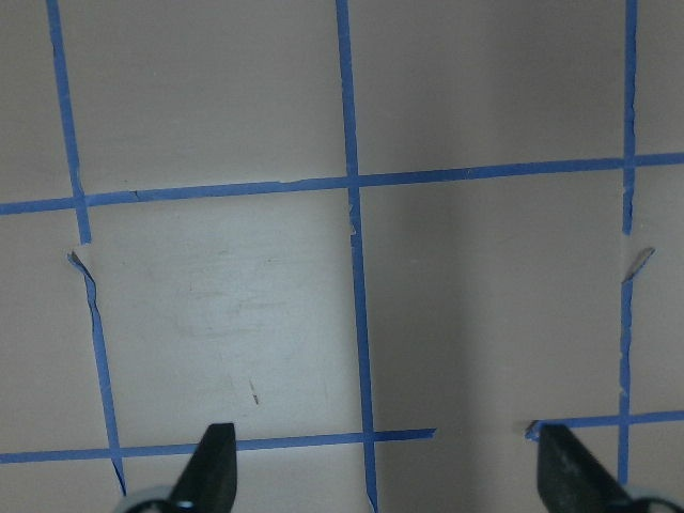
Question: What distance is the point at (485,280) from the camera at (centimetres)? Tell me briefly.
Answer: Around 44.8 cm.

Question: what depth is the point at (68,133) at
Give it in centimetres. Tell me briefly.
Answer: Looks like 42.7 cm.

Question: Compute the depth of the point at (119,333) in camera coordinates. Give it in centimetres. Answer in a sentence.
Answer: The depth is 45.5 cm.

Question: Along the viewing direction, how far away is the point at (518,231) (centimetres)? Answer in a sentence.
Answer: I'd estimate 44.1 cm.

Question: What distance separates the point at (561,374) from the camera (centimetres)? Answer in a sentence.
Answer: I'd say 46.1 cm.

